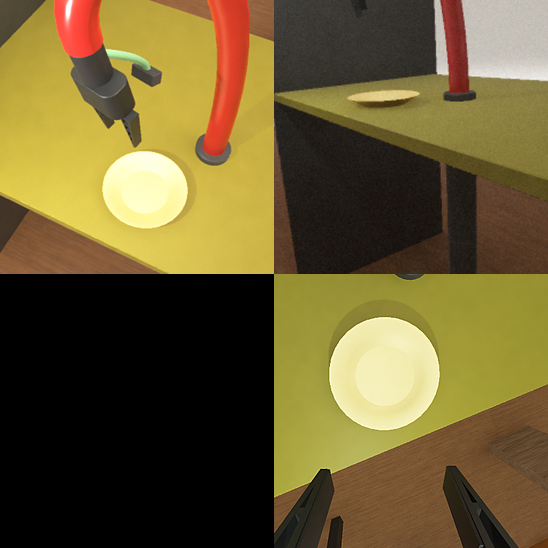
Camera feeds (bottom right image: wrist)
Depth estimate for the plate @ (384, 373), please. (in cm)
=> 31.9
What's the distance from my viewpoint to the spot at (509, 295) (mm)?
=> 355
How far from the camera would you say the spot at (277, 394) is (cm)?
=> 27.6
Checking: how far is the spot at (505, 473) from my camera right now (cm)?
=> 184.9
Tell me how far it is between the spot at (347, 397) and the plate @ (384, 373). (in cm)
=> 8.1
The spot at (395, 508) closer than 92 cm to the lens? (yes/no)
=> no
